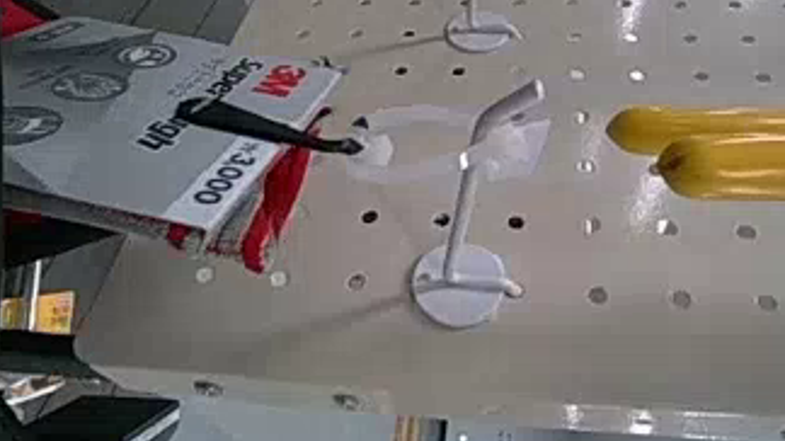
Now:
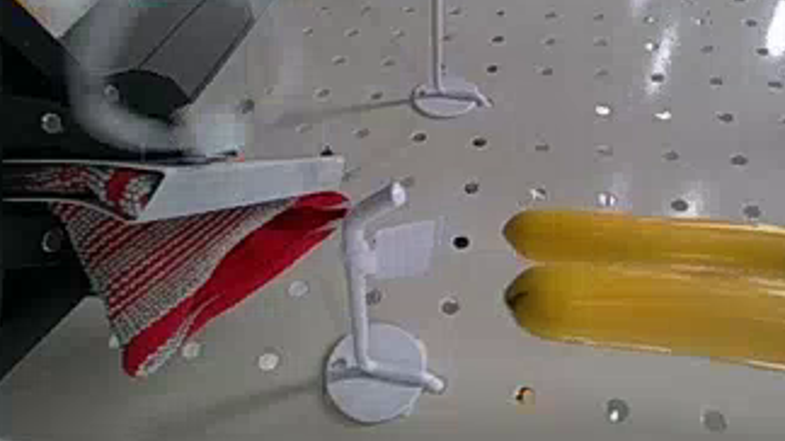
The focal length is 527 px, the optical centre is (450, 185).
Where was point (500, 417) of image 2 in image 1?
[578, 314]
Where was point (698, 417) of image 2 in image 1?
[752, 301]
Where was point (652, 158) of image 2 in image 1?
[684, 79]
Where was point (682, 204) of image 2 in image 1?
hidden
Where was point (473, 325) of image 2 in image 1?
[540, 238]
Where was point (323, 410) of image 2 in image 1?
[414, 320]
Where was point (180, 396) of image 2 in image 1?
[277, 318]
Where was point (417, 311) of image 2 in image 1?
[486, 228]
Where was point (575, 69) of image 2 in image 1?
out of view
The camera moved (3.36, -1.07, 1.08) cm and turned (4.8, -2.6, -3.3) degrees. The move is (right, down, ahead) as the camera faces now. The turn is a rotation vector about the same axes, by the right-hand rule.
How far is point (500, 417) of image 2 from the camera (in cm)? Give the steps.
Match in image 1: (578, 314)
Lens distortion: small
Without the rotation = (578, 314) rotated by (-4.8, 2.6, 3.3) degrees = (598, 372)
Shift in x = 598 - 500 = 98 px
Pixels from centre = 598 - 450 = 148 px
Depth = (focal length * move right - pixels from centre * move ahead) / shift = (527 * 3.36 - 148 * 1.08) / 98 = (1770.72 - 159.84) / 98 = 1610.88 / 98 = 16.4 cm
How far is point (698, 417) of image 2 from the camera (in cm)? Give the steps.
Match in image 1: (752, 301)
Lens distortion: small
Without the rotation = (752, 301) rotated by (-4.8, 2.6, 3.3) degrees = (784, 371)
Shift in x = 784 - 698 = 86 px
Pixels from centre = 784 - 450 = 334 px
Depth = (focal length * move right - pixels from centre * move ahead) / shift = (527 * 3.36 - 334 * 1.08) / 86 = (1770.72 - 360.72) / 86 = 1410 / 86 = 16.4 cm
